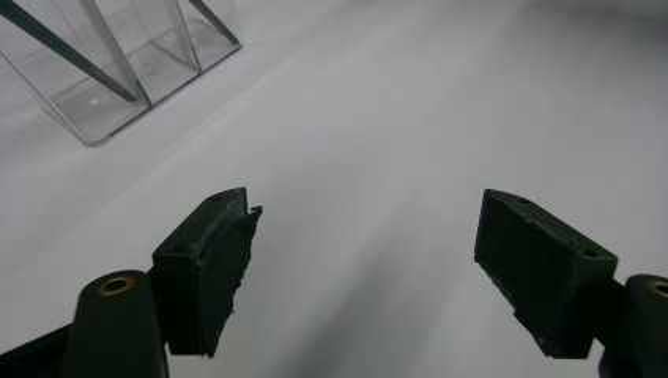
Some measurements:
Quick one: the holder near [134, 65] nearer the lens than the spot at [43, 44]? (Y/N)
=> N
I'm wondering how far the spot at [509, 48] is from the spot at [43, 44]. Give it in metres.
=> 0.296 metres
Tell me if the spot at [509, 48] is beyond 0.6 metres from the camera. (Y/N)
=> N
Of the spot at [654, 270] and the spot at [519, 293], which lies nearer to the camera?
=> the spot at [519, 293]
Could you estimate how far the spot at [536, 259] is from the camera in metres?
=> 0.077 metres
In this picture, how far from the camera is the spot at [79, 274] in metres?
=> 0.160 metres
